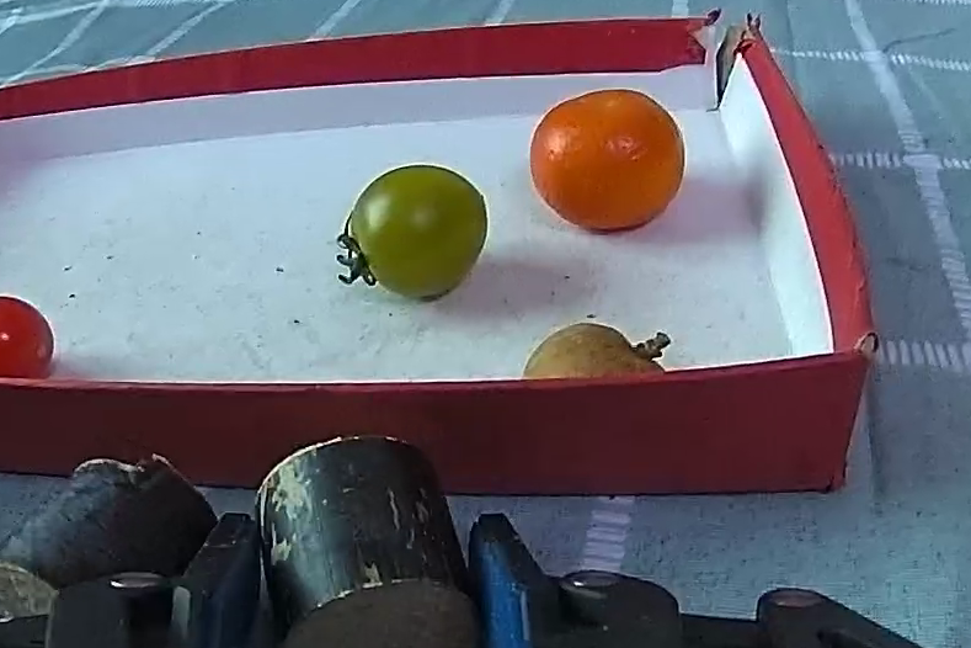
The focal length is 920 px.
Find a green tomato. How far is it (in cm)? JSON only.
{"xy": [417, 227], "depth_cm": 22.9}
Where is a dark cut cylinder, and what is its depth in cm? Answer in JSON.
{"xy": [362, 550], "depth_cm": 12.4}
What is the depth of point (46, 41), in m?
0.538
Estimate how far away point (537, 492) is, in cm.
17.7
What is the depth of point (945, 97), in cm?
30.0
